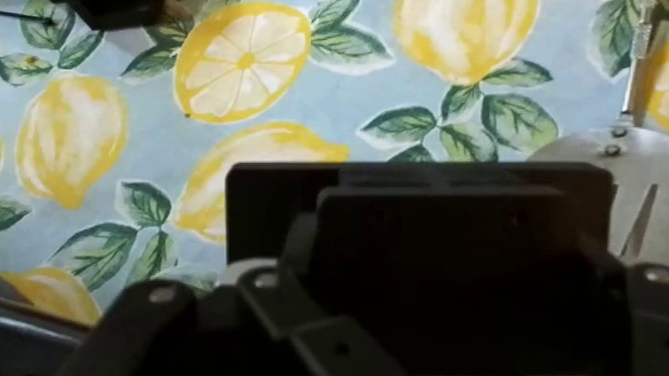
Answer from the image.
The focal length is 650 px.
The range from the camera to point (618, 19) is 0.299 m.
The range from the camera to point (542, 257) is 0.140 m.
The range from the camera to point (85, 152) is 0.345 m.
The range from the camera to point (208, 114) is 0.334 m.
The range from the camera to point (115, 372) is 0.096 m.
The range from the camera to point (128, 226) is 0.317 m.
